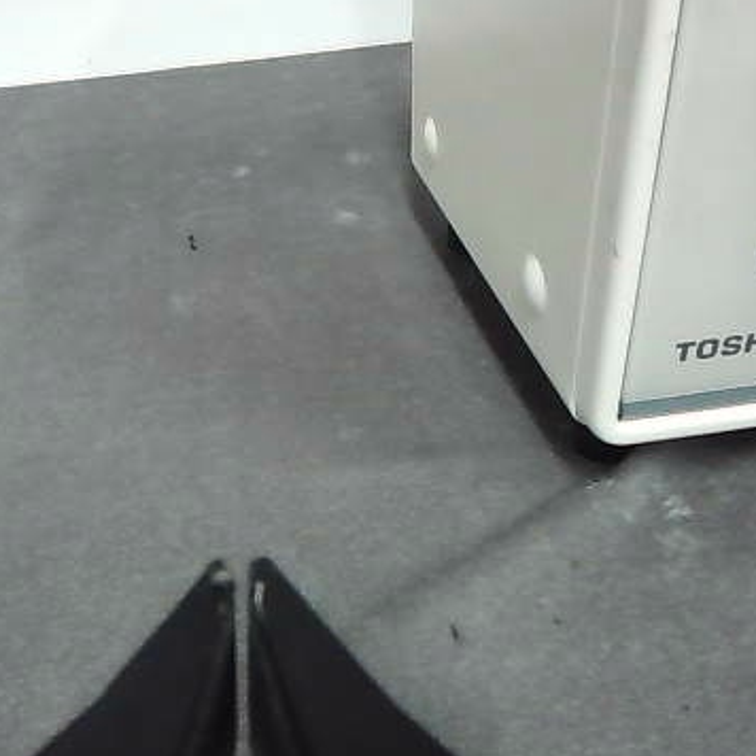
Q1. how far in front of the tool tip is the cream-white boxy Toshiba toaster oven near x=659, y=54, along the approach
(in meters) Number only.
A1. 0.103

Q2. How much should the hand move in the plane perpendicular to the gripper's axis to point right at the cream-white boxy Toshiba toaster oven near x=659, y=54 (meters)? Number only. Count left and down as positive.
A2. -0.090, -0.060

